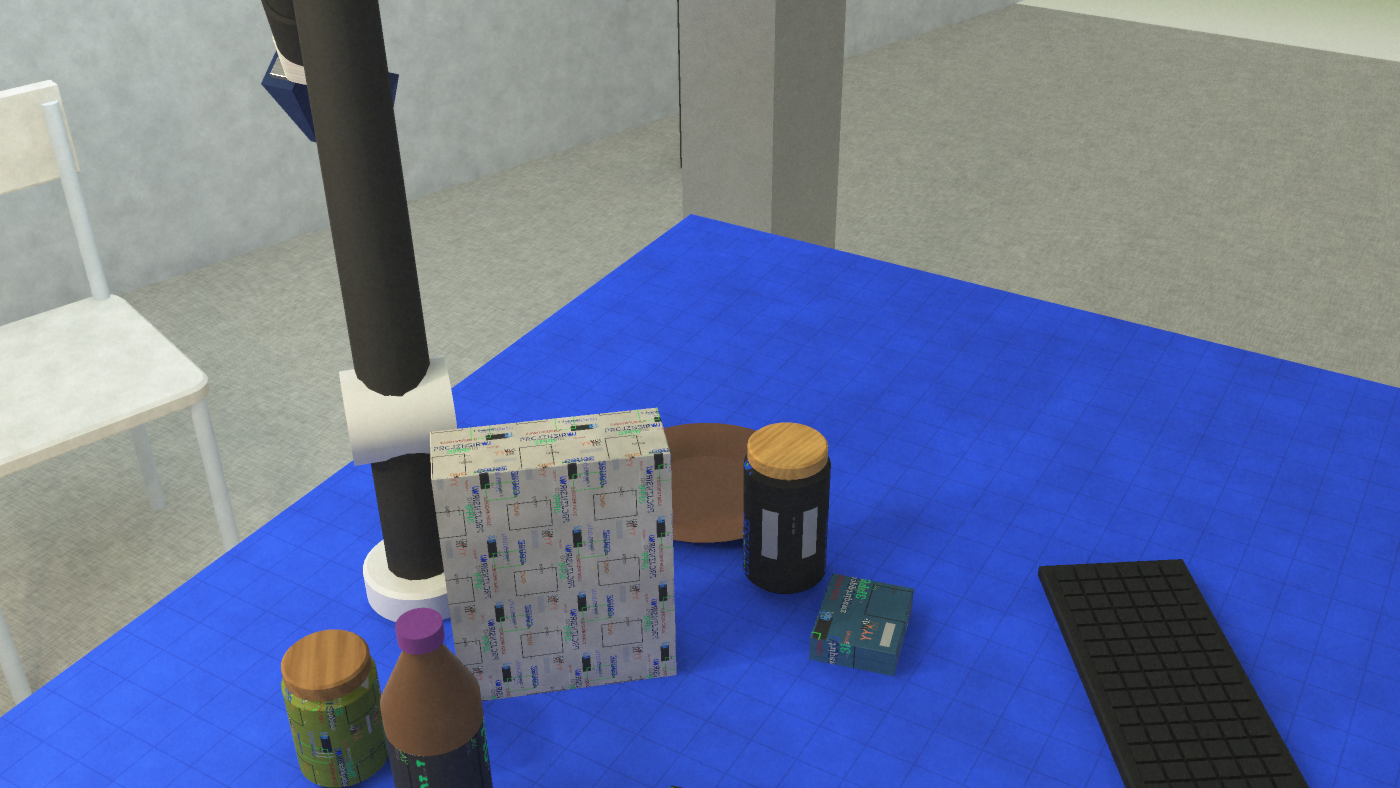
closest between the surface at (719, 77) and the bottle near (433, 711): bottle near (433, 711)
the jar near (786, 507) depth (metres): 1.18
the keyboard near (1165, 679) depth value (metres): 1.12
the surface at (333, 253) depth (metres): 3.63
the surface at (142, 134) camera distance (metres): 3.33
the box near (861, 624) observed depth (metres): 1.16
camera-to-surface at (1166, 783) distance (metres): 1.03
